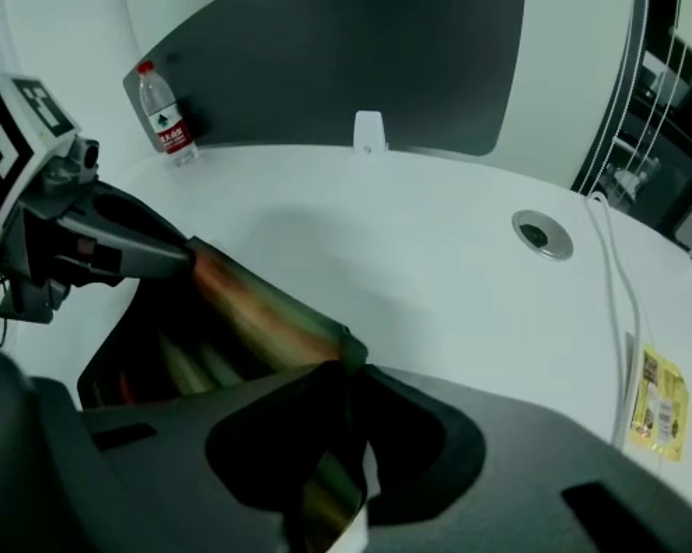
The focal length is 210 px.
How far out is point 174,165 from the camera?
0.36 metres

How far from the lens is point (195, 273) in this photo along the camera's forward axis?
162 mm

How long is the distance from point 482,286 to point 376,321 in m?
0.08

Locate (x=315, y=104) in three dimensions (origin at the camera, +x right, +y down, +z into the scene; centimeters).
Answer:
(-4.2, -23.2, 23.2)

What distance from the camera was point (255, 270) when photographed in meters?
0.17

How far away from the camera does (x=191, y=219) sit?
0.750 feet

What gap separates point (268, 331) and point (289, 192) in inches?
6.44

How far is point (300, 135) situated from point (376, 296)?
28.6 centimetres

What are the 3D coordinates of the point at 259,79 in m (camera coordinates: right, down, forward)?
(-0.125, -0.280, 0.217)

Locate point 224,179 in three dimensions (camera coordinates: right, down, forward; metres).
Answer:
(-0.184, -0.144, 0.274)

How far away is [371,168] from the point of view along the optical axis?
9.36 inches

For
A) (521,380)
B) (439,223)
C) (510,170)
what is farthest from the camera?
(510,170)

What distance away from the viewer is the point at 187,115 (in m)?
0.30

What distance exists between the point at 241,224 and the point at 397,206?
6.38 inches

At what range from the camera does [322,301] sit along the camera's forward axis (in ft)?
0.48

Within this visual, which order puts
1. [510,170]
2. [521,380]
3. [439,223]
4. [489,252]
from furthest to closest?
[510,170] > [439,223] > [489,252] > [521,380]

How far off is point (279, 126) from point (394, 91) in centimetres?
18.8

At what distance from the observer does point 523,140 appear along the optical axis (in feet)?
0.61

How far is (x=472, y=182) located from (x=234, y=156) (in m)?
0.38

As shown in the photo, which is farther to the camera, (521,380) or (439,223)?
(439,223)

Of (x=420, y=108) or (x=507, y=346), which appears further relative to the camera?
(x=420, y=108)

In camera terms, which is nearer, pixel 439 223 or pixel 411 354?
pixel 411 354

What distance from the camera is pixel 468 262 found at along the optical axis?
15.0 cm
